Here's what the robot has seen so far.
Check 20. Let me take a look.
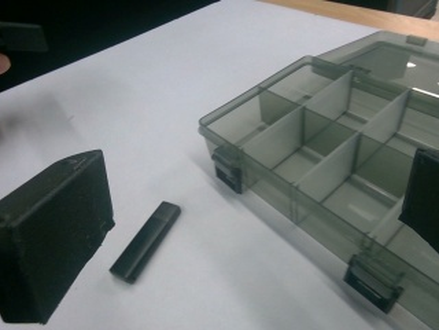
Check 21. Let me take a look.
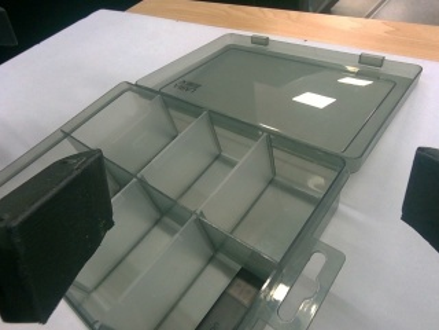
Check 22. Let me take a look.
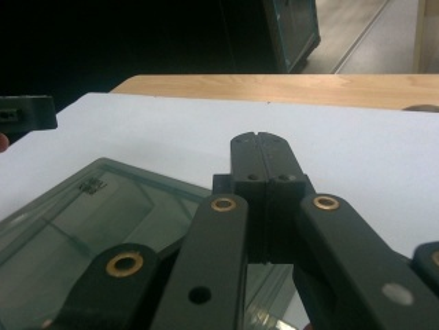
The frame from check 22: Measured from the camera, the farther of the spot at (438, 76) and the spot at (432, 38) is the spot at (432, 38).
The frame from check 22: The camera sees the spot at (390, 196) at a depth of 7.9 in.
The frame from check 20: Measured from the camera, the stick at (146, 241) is 8.0 in away.
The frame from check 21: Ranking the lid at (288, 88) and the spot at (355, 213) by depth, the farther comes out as the lid at (288, 88).
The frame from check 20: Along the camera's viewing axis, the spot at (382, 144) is 7.1 in out.
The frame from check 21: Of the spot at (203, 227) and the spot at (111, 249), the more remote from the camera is the spot at (111, 249).
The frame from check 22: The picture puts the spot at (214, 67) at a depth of 52.1 in.
